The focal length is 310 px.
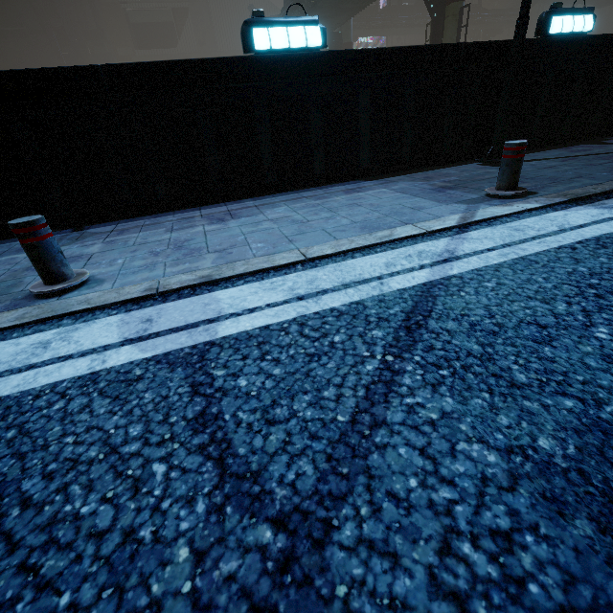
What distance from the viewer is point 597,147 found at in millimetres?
6430

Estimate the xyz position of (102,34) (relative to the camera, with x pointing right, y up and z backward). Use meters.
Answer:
(-29.99, 40.01, -45.16)

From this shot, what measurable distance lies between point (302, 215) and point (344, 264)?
174cm

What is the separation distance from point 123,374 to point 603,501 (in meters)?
1.98

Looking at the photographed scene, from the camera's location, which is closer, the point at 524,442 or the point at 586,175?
the point at 524,442

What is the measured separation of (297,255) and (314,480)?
79.9 inches

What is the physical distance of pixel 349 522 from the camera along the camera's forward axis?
915 millimetres

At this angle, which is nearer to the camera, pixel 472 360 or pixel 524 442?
pixel 524 442

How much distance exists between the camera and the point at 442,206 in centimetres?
375

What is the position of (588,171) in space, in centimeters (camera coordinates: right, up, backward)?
(418, 199, -454)

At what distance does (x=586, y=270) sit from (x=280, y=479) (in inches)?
93.0

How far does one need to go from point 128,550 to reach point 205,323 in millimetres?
1230

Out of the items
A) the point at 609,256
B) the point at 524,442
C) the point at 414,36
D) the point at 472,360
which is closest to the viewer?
the point at 524,442

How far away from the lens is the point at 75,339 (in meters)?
1.96

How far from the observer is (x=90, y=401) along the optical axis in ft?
4.79

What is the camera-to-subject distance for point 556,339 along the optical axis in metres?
1.51

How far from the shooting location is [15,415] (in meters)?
1.43

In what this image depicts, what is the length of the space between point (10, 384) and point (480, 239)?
344 centimetres

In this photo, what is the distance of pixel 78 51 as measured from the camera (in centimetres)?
4312

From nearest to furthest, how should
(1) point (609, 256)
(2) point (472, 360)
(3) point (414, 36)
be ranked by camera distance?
1. (2) point (472, 360)
2. (1) point (609, 256)
3. (3) point (414, 36)

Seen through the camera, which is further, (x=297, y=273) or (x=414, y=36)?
(x=414, y=36)

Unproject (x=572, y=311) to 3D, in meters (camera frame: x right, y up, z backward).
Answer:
(1.46, -0.03, -1.68)

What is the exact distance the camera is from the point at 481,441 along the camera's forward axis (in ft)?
3.59
